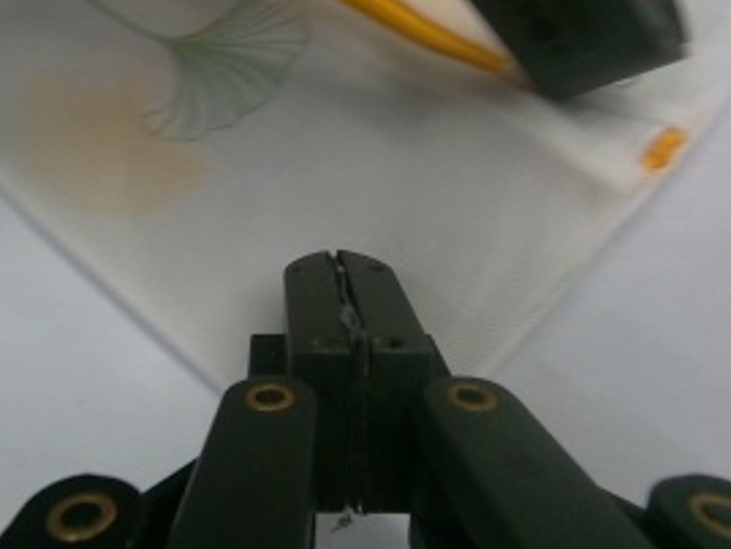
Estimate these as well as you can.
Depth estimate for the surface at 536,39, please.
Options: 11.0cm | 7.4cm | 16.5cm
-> 11.0cm
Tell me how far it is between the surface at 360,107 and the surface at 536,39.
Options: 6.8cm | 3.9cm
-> 3.9cm
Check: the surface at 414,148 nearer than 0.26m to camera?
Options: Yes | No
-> Yes
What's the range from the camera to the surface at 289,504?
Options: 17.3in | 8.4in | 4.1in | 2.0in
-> 2.0in
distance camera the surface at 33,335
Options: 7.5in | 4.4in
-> 4.4in
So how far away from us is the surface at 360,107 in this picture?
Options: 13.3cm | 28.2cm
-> 13.3cm
